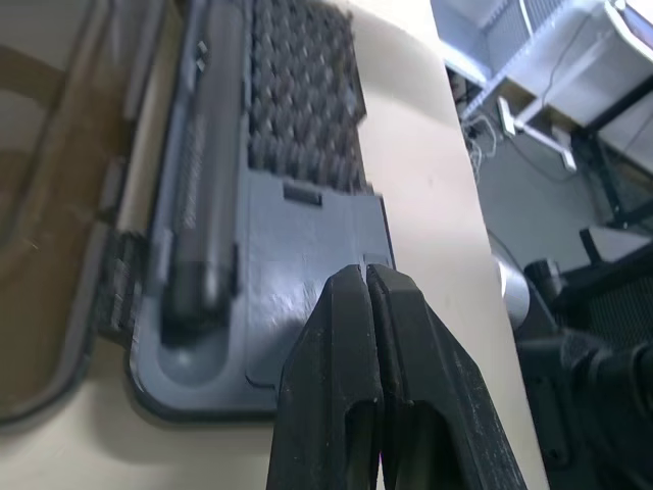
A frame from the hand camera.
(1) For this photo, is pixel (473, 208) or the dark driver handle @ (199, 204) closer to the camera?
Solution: the dark driver handle @ (199, 204)
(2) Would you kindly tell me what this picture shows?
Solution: A black gripper reaches over an open dark plastic case holding a driver-like tool on a pale table, with office furniture and cables in the background.
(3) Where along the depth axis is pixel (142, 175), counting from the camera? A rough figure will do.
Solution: about 119 mm
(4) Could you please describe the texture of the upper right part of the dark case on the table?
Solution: It is covered in rows of small, bumpy raised shapes.
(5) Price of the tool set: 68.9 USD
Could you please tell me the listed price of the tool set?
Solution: The tool set is listed at 68.9 USD.
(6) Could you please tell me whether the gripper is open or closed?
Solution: It looks closed.
